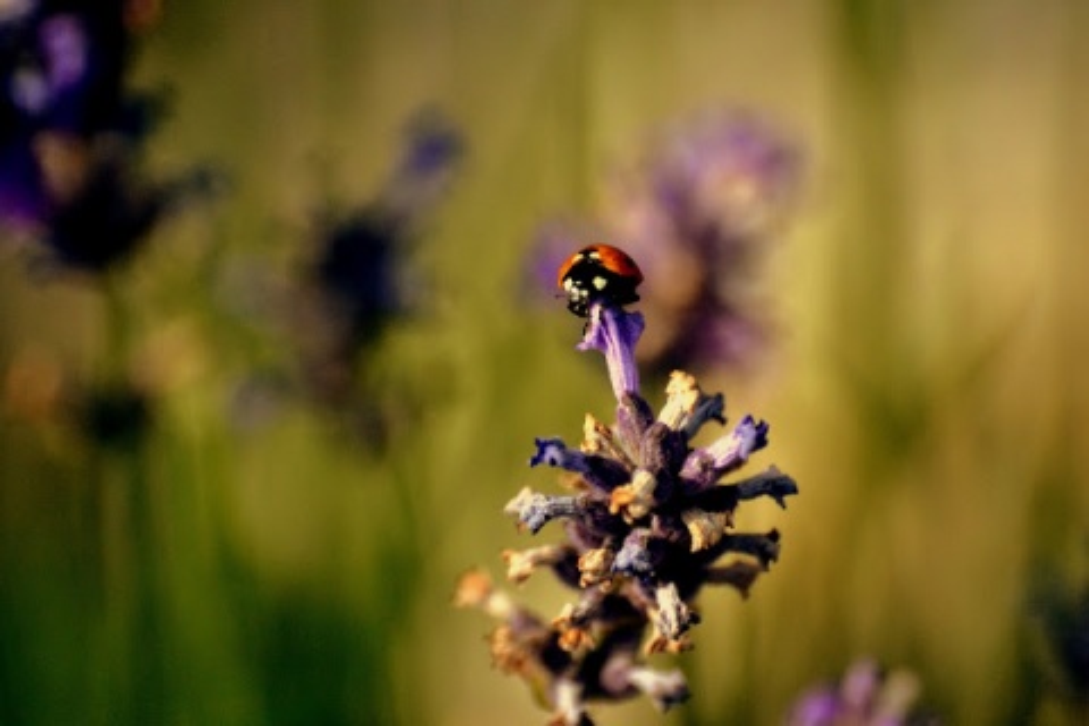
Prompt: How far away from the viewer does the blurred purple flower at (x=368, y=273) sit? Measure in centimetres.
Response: 23.5 centimetres

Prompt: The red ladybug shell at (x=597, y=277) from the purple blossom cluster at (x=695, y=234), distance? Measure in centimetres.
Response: 8.9 centimetres

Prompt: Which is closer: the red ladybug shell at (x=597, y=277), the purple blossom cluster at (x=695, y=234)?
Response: the red ladybug shell

